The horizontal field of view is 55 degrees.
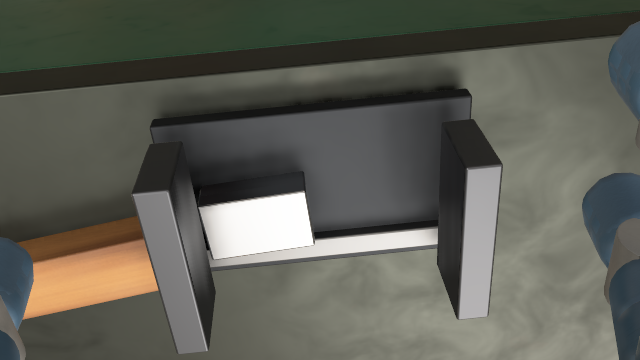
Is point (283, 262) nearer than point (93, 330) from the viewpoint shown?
Yes

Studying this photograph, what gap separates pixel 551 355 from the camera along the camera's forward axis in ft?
1.921

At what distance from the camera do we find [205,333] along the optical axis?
0.400m

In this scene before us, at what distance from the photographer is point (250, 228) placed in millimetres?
423

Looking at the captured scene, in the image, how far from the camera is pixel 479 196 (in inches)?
13.97

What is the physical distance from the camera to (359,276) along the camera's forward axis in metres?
0.517

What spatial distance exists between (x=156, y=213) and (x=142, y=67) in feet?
0.452

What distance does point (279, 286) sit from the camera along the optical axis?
0.517 m

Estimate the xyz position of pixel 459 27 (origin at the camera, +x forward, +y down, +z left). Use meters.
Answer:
(0.456, -0.114, -0.105)

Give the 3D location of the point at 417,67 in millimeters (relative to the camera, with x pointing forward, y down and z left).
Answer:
(421, -78, -67)

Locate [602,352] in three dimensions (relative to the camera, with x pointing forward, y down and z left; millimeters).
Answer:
(588, 167, -273)

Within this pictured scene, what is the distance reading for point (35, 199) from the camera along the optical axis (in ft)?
1.497

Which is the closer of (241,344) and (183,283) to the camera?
(183,283)

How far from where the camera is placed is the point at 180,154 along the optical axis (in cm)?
37.8

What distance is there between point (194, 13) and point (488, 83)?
268 mm

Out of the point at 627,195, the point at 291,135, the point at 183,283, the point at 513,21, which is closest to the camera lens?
the point at 627,195

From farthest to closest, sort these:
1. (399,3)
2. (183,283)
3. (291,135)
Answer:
(399,3), (291,135), (183,283)

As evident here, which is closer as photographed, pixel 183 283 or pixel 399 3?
pixel 183 283

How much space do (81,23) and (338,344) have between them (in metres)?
0.370

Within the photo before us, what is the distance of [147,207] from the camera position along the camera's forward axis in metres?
0.343

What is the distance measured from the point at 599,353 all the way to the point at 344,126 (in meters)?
0.368

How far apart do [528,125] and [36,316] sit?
40.2cm

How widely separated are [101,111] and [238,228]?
12.5 cm
